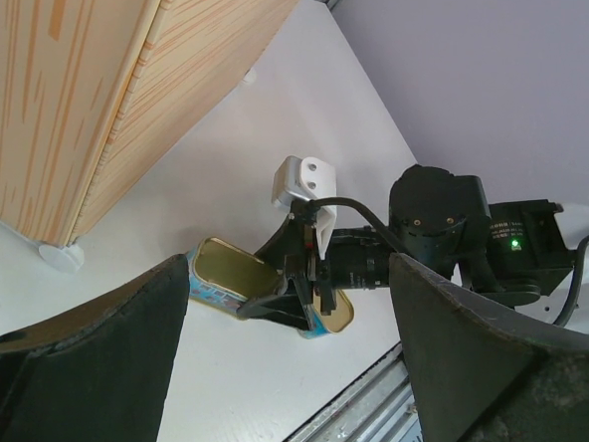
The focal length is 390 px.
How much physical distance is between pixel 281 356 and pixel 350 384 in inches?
4.24

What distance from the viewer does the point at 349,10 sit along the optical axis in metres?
0.937

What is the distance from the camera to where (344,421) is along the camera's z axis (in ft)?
1.485

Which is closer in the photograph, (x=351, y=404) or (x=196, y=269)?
(x=196, y=269)

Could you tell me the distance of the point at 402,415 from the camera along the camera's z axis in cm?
50.7

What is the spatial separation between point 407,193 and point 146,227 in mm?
272

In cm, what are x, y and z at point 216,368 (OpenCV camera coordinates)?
(-7.9, 14.9, 39.0)

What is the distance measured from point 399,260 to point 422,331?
3.1 centimetres

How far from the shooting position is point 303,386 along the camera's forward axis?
0.441m

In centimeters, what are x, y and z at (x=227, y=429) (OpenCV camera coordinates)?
(-6.5, 20.0, 37.1)

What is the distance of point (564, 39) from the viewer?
0.667 meters

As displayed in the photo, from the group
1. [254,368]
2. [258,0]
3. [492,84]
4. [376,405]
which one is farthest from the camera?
[492,84]

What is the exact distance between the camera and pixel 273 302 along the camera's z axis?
369mm

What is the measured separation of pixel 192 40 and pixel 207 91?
18.3 centimetres

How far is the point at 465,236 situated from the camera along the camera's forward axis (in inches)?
11.28

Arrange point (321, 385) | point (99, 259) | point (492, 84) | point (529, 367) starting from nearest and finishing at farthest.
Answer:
point (529, 367) → point (99, 259) → point (321, 385) → point (492, 84)

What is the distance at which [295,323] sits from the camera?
38.7 centimetres

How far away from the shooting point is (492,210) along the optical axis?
326mm

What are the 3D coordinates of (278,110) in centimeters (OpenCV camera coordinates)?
(-2.7, -17.9, 62.7)

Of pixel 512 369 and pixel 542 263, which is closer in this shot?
pixel 512 369

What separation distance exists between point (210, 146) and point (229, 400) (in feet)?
1.006

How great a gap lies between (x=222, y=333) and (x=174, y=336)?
0.291 meters

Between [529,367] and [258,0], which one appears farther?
[258,0]
